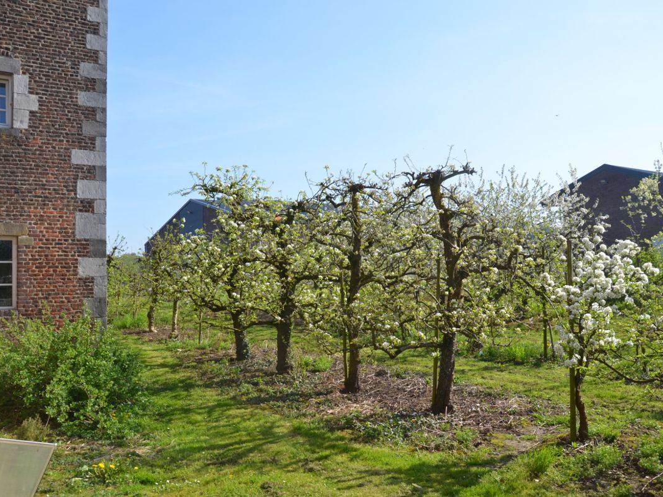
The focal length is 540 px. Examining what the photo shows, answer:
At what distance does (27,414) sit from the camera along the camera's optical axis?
8.55 metres

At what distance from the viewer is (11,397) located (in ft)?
28.8

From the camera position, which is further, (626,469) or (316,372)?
(316,372)

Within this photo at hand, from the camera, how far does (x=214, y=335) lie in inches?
746

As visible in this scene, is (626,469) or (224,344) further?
(224,344)

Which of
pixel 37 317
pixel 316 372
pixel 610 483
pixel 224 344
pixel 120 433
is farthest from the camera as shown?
pixel 224 344

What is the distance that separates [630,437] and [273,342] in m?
11.3

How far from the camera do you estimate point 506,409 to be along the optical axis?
9732 millimetres

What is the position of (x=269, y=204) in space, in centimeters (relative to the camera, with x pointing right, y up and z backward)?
(-139, 100, -1227)

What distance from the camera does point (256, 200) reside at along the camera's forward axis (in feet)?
41.3

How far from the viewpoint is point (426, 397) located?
411 inches

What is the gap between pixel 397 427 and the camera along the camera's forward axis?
346 inches

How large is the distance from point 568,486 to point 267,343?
11306 mm

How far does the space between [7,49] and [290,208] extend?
6390 mm

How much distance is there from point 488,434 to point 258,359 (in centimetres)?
720

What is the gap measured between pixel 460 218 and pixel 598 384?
5.07 meters

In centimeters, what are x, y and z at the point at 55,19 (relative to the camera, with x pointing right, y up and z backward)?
(-565, 469, -1107)

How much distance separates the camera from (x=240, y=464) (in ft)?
24.3

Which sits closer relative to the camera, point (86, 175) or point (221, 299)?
point (86, 175)

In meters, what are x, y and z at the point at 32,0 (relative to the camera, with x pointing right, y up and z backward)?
(-6.03, 5.00, -10.88)

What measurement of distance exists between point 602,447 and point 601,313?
188 centimetres

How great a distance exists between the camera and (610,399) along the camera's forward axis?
10.3 m

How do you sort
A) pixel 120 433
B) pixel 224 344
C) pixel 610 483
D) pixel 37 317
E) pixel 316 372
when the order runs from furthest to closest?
pixel 224 344 > pixel 316 372 > pixel 37 317 > pixel 120 433 > pixel 610 483
